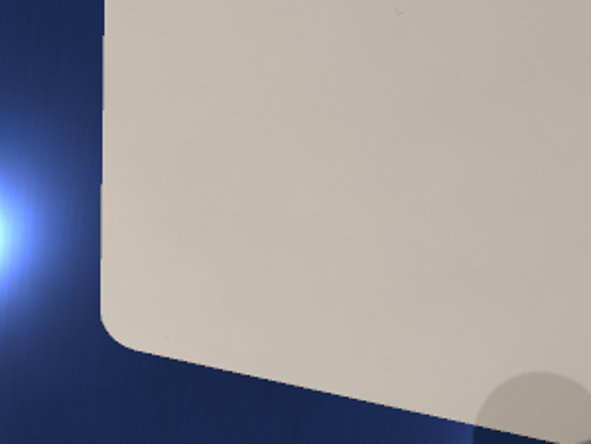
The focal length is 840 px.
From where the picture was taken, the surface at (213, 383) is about 25.1 cm away.
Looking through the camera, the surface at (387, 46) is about 20.2 cm away.
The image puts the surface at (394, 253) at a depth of 22.1 cm.
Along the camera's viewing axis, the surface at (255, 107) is 21.5 cm out.
